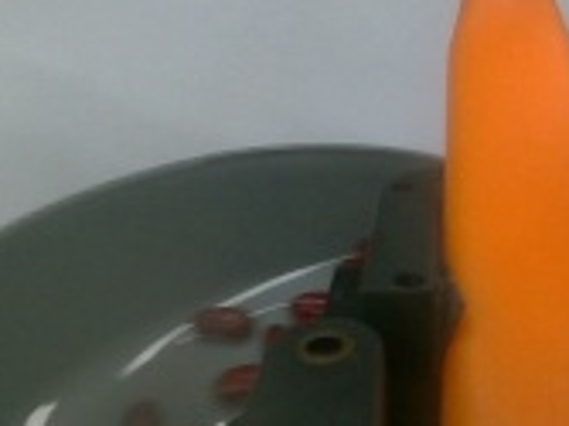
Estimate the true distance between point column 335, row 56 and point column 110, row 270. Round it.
About 12 centimetres.

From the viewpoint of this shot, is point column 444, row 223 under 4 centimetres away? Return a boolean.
false

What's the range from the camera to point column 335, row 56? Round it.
It's roughly 27 centimetres from the lens.

